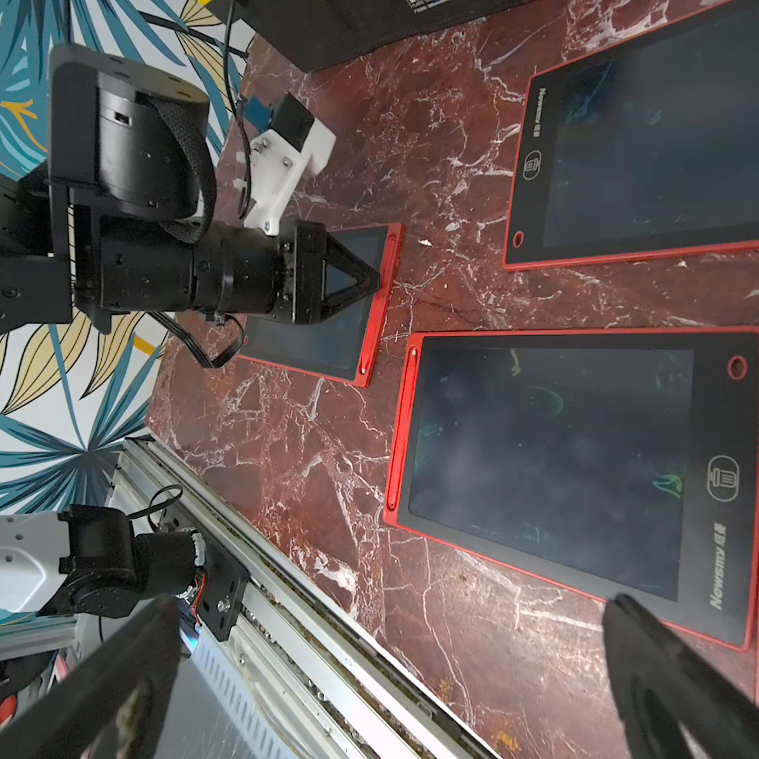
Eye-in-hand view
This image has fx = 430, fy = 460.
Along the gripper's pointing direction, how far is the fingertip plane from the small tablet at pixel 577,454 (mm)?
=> 147 mm
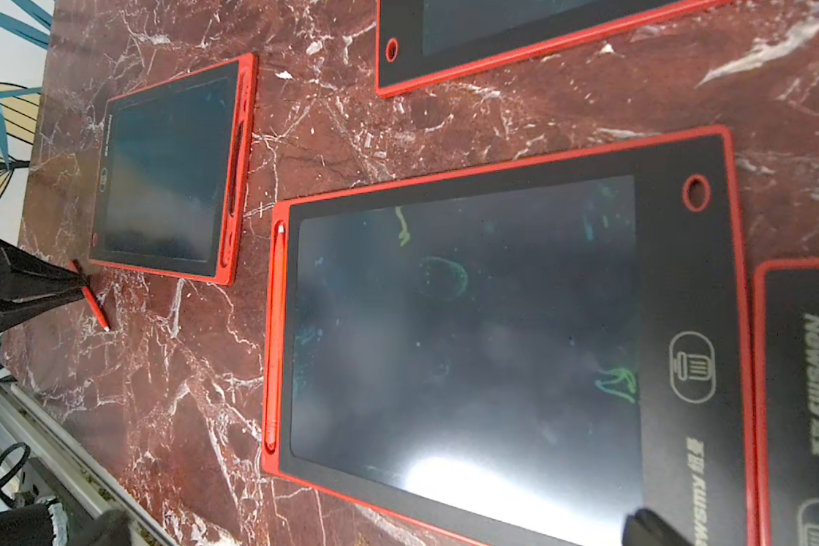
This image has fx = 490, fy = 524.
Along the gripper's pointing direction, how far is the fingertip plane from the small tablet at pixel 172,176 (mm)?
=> 295 mm
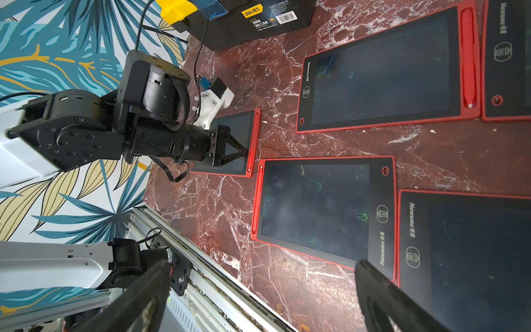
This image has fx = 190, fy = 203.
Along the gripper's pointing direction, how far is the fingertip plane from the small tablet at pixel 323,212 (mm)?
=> 160 mm
